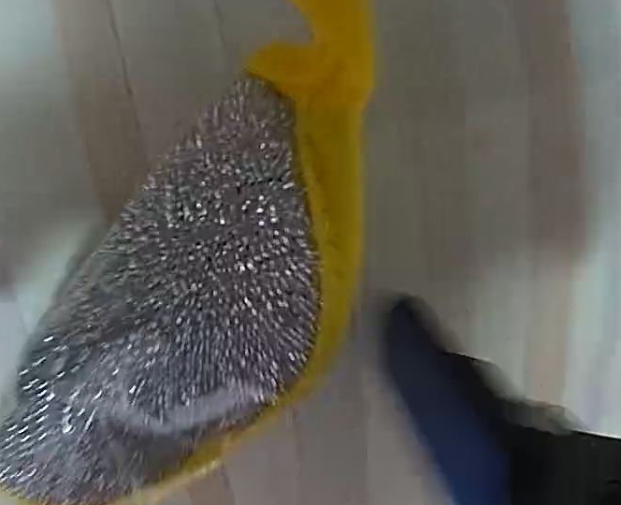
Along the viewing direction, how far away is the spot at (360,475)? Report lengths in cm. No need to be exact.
13 cm from the camera.

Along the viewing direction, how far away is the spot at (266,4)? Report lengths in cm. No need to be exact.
9 cm from the camera.

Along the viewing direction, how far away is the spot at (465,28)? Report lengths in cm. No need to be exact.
9 cm from the camera.

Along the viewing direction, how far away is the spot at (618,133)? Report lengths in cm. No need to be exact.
10 cm from the camera.

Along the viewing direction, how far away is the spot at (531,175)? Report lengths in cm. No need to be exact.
10 cm from the camera.

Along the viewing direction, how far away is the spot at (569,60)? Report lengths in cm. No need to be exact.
10 cm from the camera.

